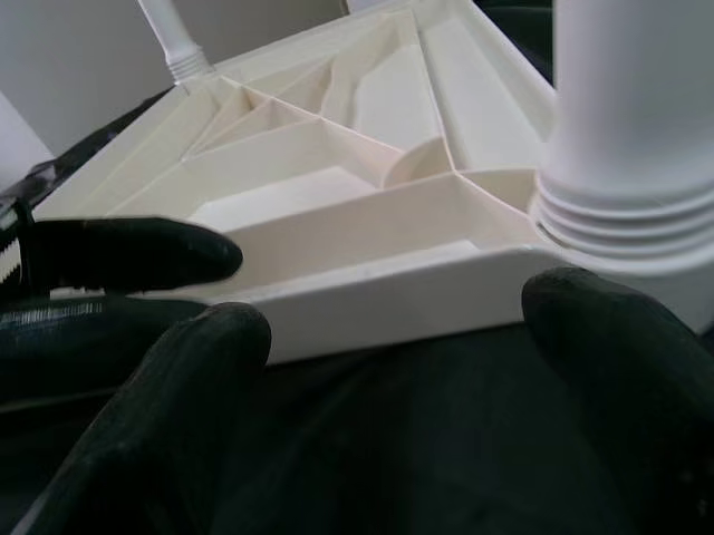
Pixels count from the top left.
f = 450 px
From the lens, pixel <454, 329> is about 17.2cm away.
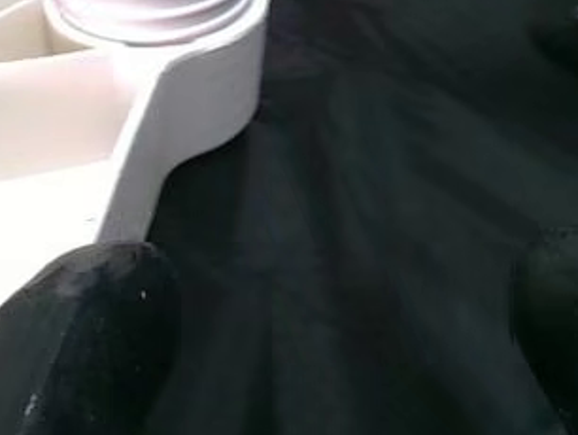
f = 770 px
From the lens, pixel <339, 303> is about 15.6cm away.
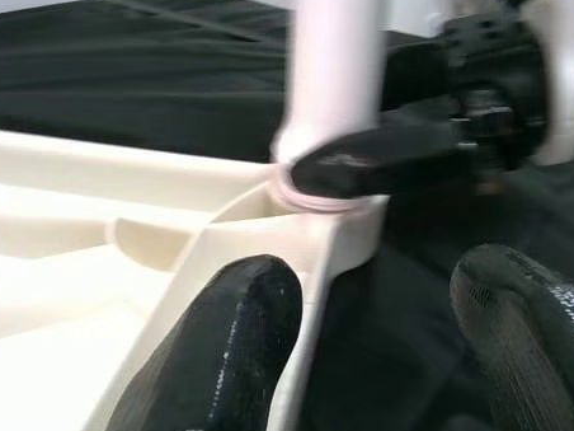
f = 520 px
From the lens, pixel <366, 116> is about 20.9cm away.
